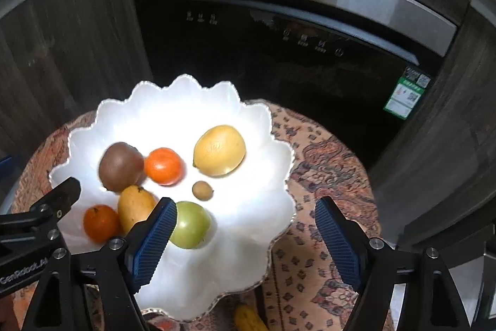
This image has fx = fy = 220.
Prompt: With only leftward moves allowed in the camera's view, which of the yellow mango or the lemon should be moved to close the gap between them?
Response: the lemon

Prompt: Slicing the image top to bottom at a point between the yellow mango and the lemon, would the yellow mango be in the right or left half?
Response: left

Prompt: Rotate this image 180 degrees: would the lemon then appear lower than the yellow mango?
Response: yes

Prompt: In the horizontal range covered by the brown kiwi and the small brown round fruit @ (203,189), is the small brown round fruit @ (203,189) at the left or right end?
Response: right

